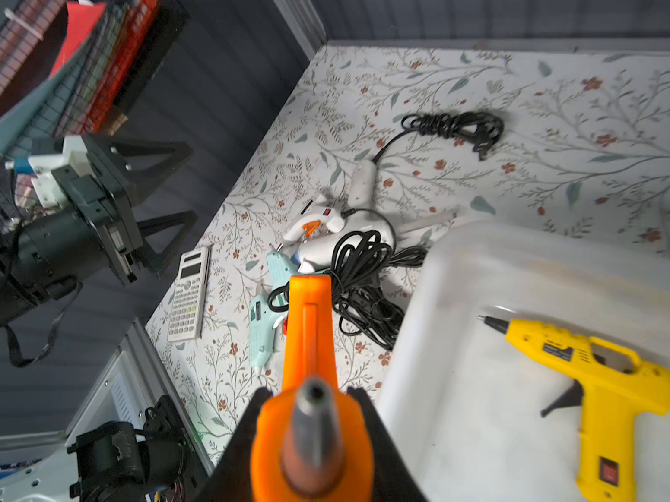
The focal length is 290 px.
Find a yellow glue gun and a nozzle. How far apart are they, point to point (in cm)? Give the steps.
Yellow glue gun: at (616, 395), depth ≈ 22.8 cm
Nozzle: at (313, 445), depth ≈ 5.5 cm
Offset across the image ≈ 25.1 cm
Depth offset = 22.8 - 5.5 = 17.3 cm
Distance = √(offset across the image² + depth offset²) = √(25.1² + 17.3²) = 30.5 cm
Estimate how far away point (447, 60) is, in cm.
47.1
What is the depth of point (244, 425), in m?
0.067
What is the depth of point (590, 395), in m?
0.238
